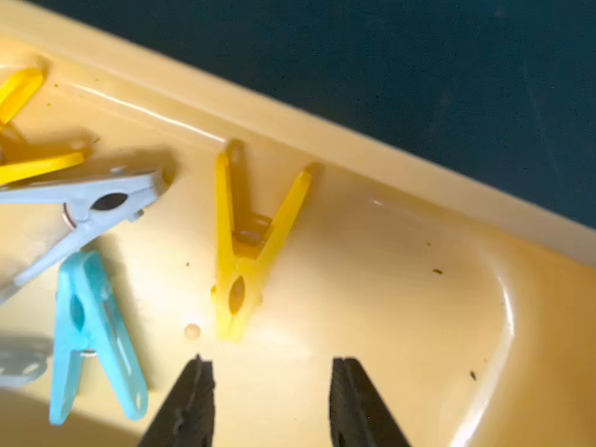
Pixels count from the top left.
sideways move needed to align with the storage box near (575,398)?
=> 9.4 cm to the right, roughly.
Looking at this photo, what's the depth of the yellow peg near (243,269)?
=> It's 13.0 cm away.
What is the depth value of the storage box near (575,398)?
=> That's 12.2 cm.
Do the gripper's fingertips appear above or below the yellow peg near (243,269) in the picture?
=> The gripper's fingertips appear below the yellow peg near (243,269) in the picture.
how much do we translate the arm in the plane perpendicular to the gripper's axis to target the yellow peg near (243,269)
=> Roughly 0.8 cm to the left and 0.2 cm up.
